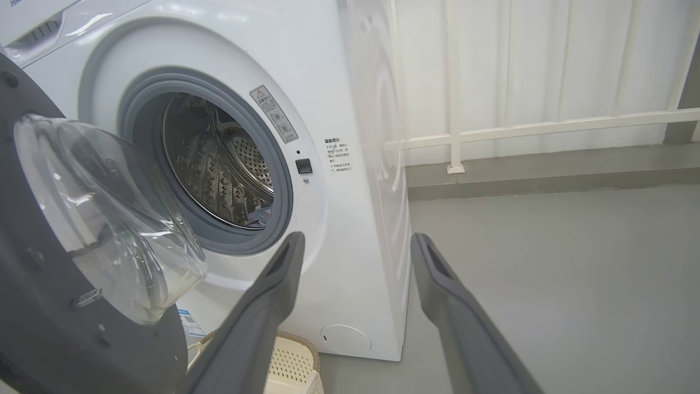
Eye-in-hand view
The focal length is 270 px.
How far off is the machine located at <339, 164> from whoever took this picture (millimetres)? 357 mm.
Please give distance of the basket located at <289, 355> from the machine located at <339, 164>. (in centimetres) 39.5 cm.
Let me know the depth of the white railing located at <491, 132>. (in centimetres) 102.0 cm.
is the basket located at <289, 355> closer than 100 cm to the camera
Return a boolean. True
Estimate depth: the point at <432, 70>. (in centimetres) 101.3 cm.
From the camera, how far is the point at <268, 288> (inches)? 2.9 in.
